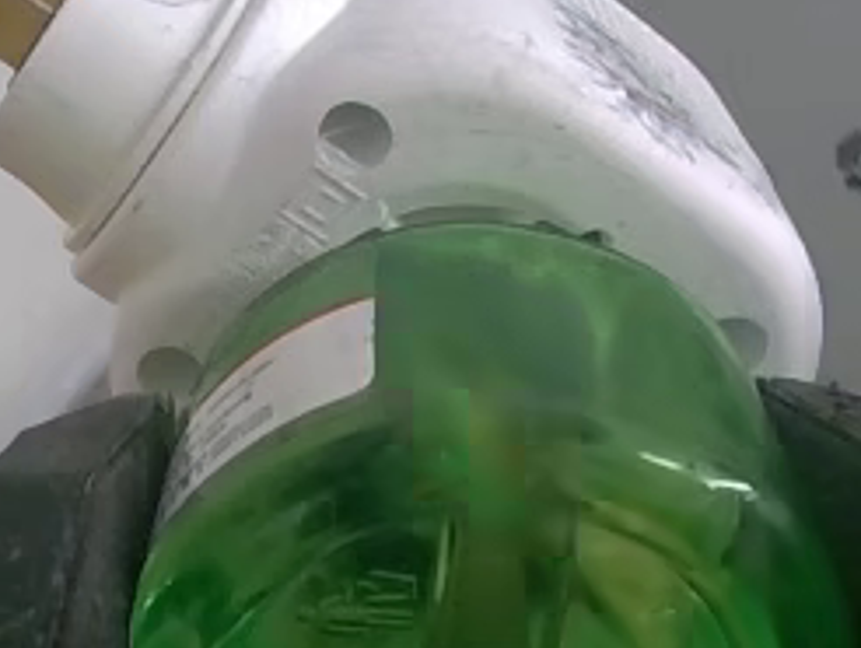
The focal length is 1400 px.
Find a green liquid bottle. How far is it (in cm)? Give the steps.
Location: (491, 628)
Edge pixels: (141, 586), (831, 586)
Size in the image = 831 − 141 = 690 px
Real size ≈ 3.9 cm
Distance = focal length × real size ÷ size in the image = 1400 × 3.9 ÷ 690 = 7.9 cm
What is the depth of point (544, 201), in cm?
10.0
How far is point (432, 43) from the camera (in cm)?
10.0
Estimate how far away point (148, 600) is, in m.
0.080
